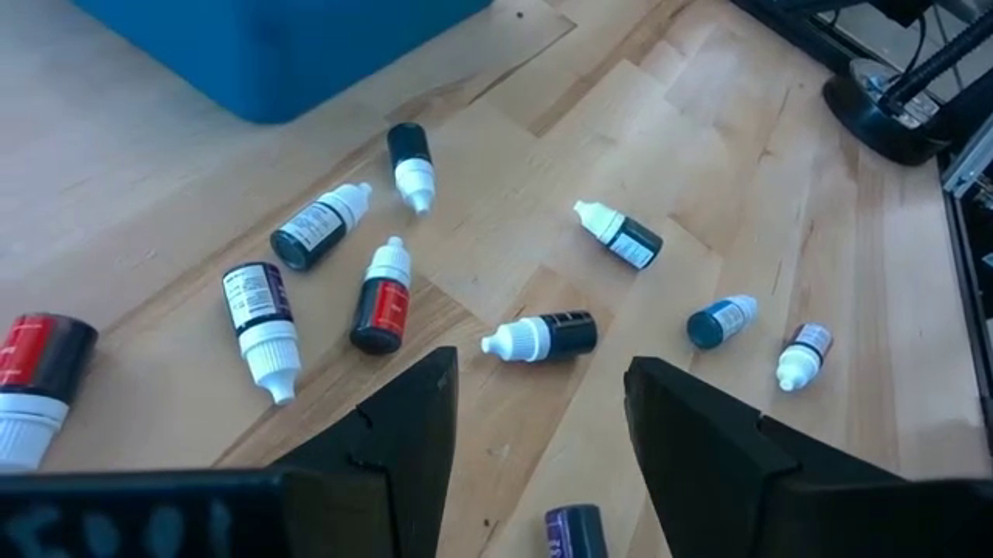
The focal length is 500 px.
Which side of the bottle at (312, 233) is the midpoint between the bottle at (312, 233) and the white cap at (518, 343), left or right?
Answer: Right.
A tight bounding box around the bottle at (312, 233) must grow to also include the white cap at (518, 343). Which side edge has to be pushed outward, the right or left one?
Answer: Right.
